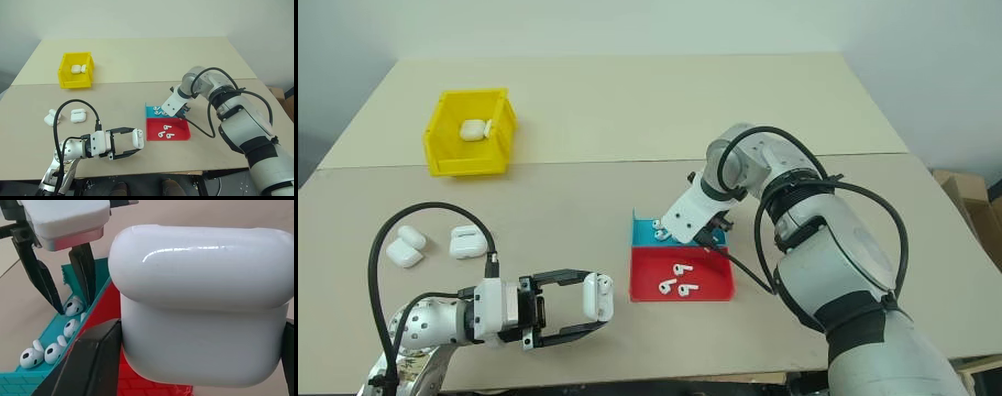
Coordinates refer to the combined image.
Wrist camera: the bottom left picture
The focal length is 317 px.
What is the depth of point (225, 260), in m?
0.077
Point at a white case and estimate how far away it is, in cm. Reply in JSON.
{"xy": [205, 314], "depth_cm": 8.9}
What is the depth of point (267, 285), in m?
0.077
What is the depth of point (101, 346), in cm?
7.8
